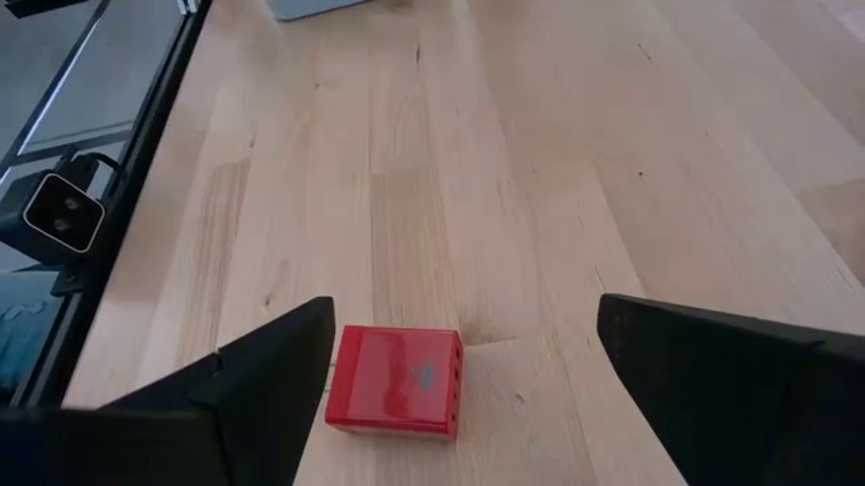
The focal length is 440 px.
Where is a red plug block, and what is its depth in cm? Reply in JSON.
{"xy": [395, 389], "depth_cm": 19.0}
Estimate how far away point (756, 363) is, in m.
0.063
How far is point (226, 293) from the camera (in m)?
0.270
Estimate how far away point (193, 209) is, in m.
0.317
